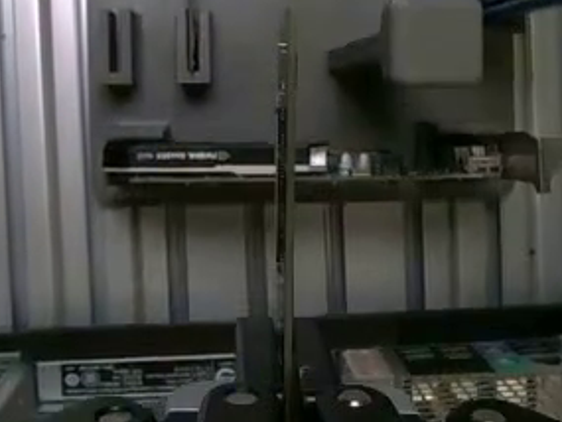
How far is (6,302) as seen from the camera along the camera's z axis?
38.5cm

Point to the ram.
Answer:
(284, 211)

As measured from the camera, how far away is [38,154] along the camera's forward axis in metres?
0.38

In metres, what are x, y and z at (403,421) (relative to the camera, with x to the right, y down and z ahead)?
(0.016, 0.028, 0.109)

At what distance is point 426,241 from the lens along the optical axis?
40.0 cm

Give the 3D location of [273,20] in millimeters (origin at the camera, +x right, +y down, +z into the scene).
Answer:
(-4, -92, 369)

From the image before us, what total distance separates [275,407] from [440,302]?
0.989 feet

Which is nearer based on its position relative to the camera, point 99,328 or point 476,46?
point 476,46

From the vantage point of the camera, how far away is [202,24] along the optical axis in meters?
0.35

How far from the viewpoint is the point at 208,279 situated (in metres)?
0.39

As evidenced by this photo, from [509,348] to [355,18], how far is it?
0.17 meters

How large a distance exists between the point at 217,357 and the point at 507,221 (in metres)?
0.16

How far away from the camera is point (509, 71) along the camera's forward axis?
0.39 meters

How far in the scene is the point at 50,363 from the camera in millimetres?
376

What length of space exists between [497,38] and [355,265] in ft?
0.43

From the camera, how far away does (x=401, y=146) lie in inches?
15.08

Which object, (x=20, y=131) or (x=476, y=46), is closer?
(x=476, y=46)
